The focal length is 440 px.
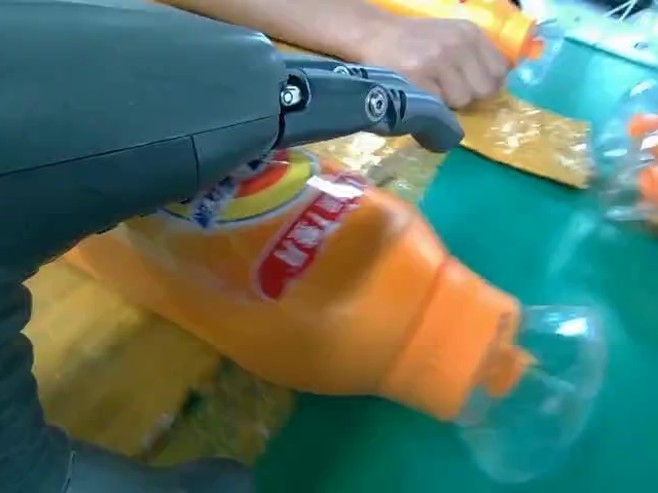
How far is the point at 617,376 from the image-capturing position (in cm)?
21.0

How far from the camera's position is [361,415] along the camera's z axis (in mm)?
174

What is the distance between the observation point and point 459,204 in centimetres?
28.0

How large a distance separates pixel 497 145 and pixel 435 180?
78mm

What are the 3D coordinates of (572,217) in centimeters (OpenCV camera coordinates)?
(16.6, -2.0, 29.6)

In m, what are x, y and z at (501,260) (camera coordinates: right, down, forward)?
(0.100, 0.008, 0.253)

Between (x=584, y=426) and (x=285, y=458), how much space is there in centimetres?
13.0

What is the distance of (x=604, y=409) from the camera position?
0.642ft

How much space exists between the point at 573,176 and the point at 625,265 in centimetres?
8.2

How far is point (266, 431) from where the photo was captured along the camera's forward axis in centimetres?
16.3

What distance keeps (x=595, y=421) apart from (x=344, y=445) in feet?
0.376

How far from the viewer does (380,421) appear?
0.569 feet

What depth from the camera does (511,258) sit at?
0.255 m

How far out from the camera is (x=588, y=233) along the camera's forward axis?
28.6 cm

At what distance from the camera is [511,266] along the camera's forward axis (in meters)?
0.251

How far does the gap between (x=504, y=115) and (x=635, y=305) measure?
18.6 cm

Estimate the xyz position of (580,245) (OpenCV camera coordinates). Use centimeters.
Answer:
(16.0, 0.0, 27.6)
